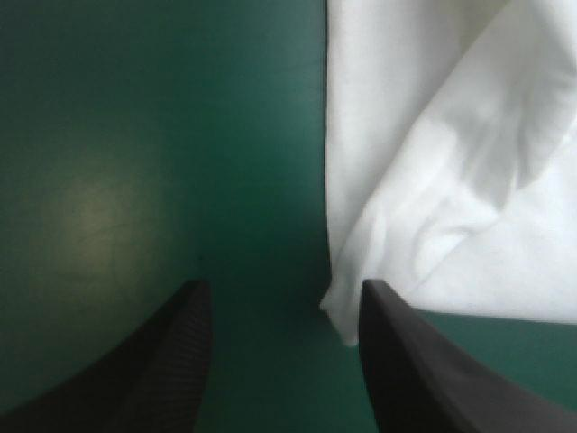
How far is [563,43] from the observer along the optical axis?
14.2 cm

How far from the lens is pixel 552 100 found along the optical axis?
0.477ft

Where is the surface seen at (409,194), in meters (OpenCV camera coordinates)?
(0.043, 0.000, 0.153)

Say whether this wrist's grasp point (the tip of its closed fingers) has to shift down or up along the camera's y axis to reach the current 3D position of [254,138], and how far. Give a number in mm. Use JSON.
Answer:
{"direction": "up", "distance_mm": 51}

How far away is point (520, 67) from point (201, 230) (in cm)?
12.1

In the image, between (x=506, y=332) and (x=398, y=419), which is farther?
(x=506, y=332)

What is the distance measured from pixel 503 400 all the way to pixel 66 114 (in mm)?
153

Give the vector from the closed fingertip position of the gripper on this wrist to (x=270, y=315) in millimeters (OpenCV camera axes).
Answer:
(-7, 12, 41)

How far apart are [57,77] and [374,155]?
114 millimetres

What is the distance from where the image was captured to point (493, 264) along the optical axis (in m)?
0.157

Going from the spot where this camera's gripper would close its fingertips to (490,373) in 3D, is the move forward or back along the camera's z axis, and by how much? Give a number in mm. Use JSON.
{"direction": "back", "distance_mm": 44}

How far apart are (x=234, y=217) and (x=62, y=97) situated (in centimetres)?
7.3

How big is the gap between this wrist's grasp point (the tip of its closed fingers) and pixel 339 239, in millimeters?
45

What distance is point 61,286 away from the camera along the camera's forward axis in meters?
0.161

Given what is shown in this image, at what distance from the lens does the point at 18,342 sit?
16.2cm

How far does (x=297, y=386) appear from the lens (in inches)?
6.44

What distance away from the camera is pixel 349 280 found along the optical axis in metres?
0.156

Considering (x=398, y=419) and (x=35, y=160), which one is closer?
(x=398, y=419)

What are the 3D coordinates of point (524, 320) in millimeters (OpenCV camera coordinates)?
(85, 45, 161)

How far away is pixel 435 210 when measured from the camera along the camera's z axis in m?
0.153

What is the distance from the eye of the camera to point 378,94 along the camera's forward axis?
0.155 metres

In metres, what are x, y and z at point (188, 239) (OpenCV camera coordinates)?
(-0.034, 0.016, 0.160)

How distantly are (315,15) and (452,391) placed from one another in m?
0.127
